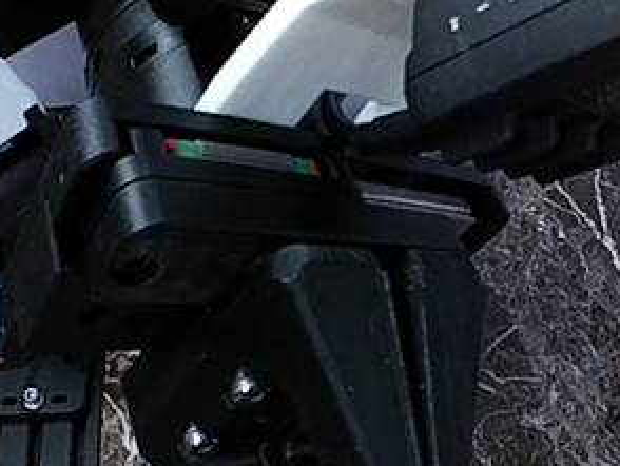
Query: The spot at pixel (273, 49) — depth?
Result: approximately 11.6 centimetres
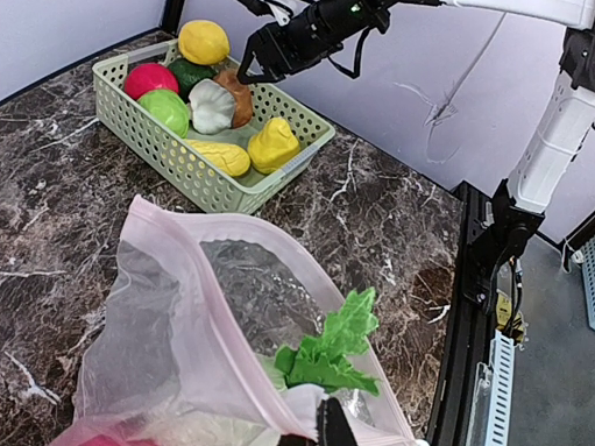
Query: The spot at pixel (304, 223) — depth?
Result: approximately 53.5 centimetres
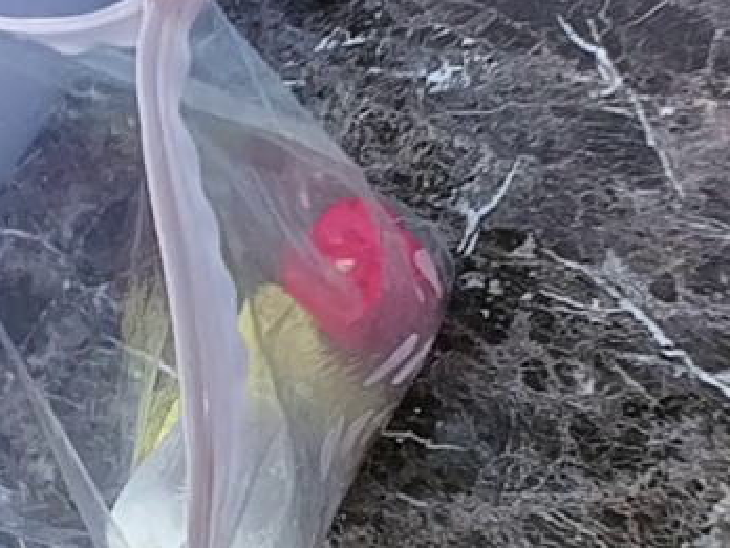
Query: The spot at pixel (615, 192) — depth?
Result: approximately 40.4 centimetres
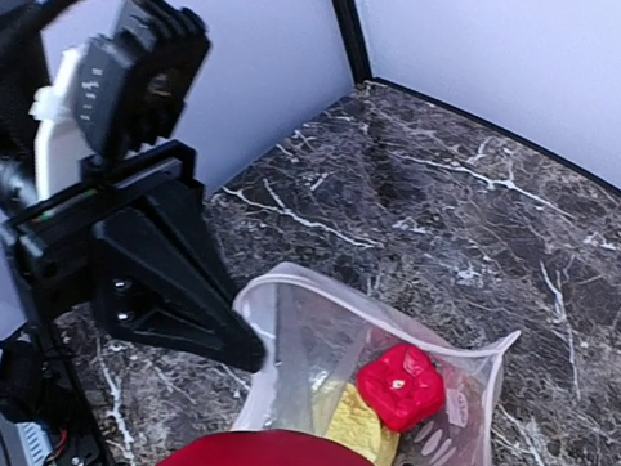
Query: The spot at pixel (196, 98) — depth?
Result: approximately 65.3 centimetres
